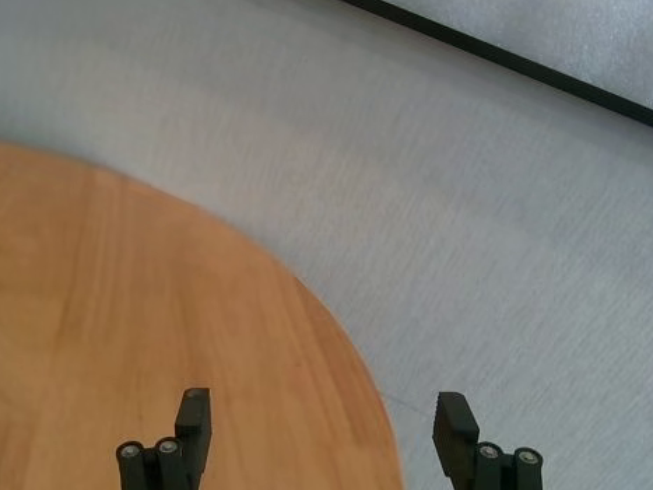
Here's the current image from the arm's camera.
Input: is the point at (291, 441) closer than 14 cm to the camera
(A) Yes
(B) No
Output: B
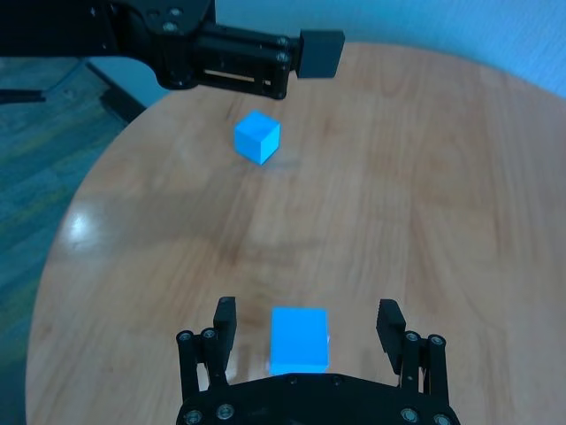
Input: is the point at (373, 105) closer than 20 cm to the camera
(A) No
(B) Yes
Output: A
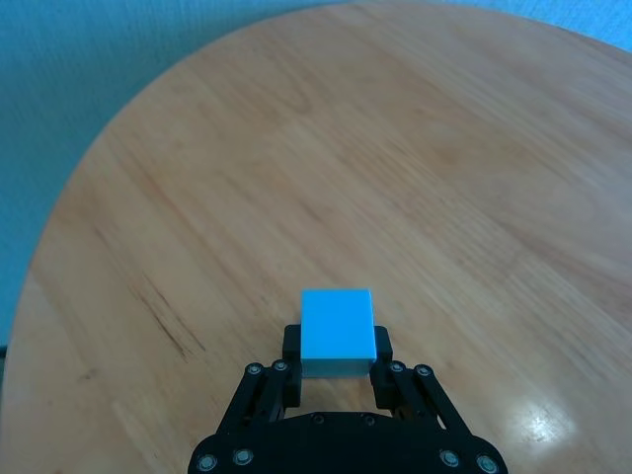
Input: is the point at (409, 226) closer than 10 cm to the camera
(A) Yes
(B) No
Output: B
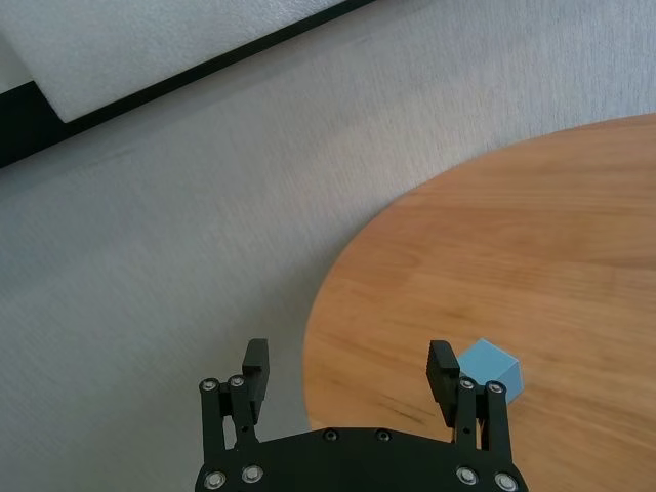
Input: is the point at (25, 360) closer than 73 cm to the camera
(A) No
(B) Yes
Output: B
